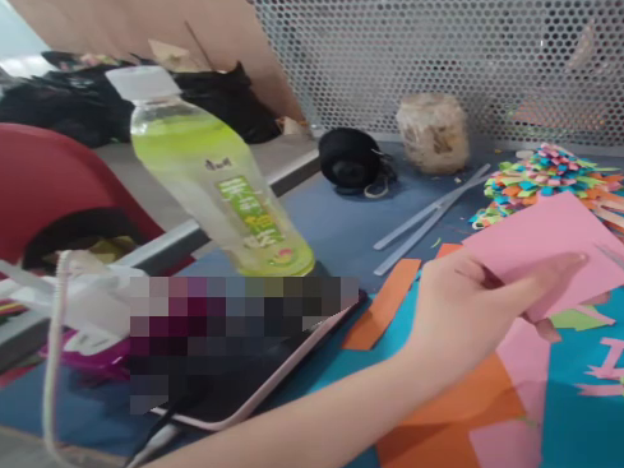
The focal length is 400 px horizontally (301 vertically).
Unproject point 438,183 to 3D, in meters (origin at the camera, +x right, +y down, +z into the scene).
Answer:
(0.156, -0.091, 0.519)

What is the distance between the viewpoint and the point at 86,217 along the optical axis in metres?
1.19

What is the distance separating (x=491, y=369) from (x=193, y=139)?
0.28 meters

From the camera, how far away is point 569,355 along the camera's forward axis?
0.755ft

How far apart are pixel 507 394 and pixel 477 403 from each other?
2.1cm

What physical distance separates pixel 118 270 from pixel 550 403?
321 mm

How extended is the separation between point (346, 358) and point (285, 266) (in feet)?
0.43

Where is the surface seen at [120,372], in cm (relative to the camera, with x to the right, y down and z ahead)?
(-12.2, 13.0, 34.6)

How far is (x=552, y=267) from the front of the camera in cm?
17.9

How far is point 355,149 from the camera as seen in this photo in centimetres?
54.6

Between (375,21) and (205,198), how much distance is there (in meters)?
0.47

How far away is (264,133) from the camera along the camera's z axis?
3.43 meters

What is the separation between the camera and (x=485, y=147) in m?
0.58

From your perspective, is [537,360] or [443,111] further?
[443,111]

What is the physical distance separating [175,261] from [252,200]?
0.26 metres

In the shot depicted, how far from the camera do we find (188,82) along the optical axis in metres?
3.21

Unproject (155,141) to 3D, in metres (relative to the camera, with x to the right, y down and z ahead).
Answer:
(-0.086, -0.074, 0.327)

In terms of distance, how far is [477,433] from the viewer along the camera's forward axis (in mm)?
211

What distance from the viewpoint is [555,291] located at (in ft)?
0.59
